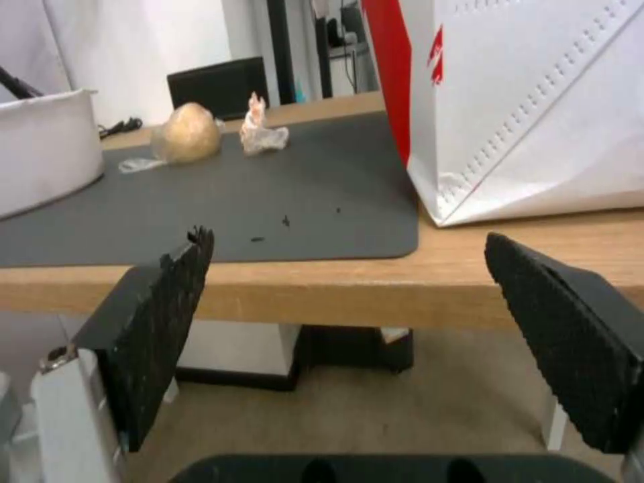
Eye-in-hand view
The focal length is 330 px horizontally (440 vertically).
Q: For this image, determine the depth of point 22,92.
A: 79.2 cm, roughly.
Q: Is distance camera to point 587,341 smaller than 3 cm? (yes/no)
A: no
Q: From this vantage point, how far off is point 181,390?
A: It's 125.8 cm away.
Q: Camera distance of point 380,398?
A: The depth is 109.8 cm.
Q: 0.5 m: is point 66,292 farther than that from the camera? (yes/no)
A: no
